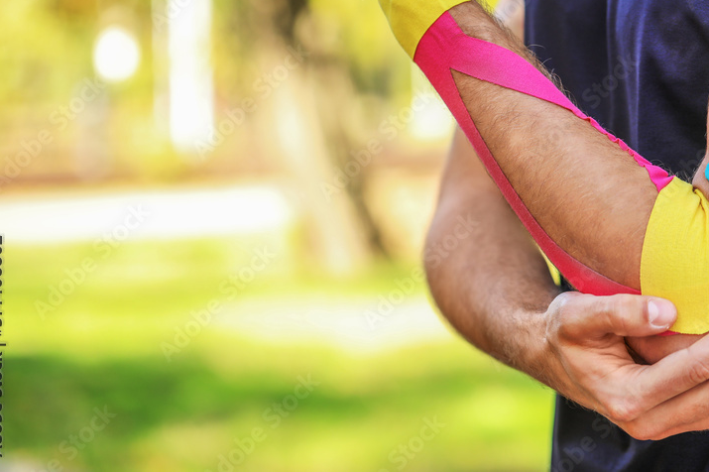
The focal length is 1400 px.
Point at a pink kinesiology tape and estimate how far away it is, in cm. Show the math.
Pixel: (527, 82)
Opposite edges: (439, 17), (626, 293)
Span in pixels = sqrt((626 - 439)^2 + (293 - 17)^2) = 333 px
Real span: about 19.0 cm
Distance from the camera = focal length * real span / span in pixels = 1400 * 19.0 / 333 = 79.9 cm
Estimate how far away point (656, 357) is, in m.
0.760
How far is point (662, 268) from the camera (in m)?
0.745
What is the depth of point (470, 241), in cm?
99.6
